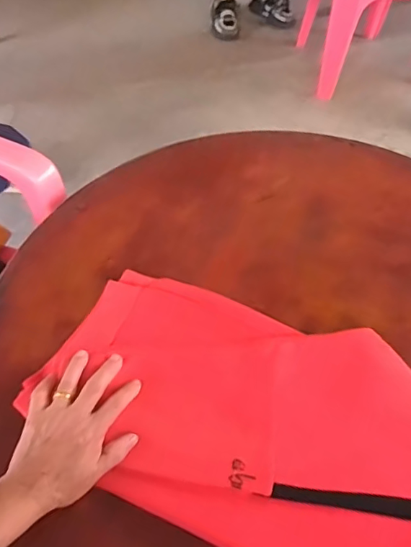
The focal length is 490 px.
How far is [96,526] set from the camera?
0.473 metres

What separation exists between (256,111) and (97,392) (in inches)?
49.83

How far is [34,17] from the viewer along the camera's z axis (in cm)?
195.4

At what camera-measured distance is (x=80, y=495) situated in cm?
48.2

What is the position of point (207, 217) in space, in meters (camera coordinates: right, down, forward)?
(0.004, -0.083, 0.731)

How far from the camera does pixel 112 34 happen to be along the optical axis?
1.999m

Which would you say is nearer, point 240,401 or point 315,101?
point 240,401

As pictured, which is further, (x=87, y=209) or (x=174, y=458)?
(x=87, y=209)

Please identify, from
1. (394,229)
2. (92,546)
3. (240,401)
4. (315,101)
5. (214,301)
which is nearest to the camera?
(92,546)

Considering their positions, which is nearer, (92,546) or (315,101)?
(92,546)

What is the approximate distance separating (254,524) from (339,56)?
1.520 meters

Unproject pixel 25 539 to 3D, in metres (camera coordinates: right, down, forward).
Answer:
(-0.160, 0.239, 0.459)

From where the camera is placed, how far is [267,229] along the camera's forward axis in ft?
2.361

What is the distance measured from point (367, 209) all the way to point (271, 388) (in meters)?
0.337

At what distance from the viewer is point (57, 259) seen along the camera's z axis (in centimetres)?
65.0

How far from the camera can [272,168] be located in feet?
2.582

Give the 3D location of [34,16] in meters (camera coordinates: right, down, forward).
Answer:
(-0.656, -0.997, 1.956)

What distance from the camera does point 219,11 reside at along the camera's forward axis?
1883mm

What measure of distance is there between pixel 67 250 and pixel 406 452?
47.2 cm

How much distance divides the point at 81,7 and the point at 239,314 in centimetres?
195.8

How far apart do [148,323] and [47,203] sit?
272 mm

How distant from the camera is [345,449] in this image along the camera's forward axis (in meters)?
0.512

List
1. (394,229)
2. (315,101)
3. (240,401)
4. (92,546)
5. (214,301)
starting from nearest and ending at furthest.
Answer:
(92,546), (240,401), (214,301), (394,229), (315,101)
